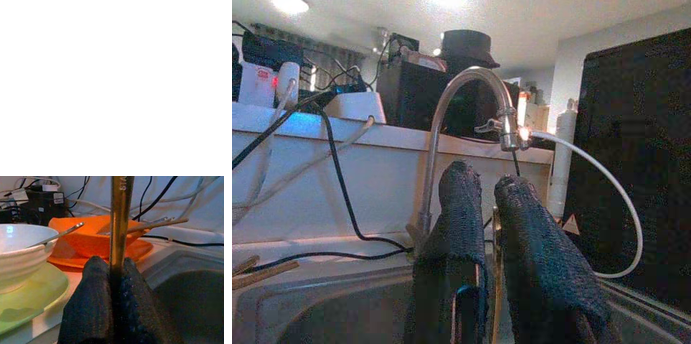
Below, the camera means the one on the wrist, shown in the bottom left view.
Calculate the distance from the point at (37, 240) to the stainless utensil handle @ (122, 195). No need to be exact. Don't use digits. Twenty-three centimetres
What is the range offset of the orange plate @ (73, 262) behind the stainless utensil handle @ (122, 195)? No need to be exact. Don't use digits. Twenty-five centimetres
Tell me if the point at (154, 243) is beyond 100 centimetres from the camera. No
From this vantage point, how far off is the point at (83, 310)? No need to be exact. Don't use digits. Six centimetres
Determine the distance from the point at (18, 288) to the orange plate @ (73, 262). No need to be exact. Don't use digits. Ten centimetres
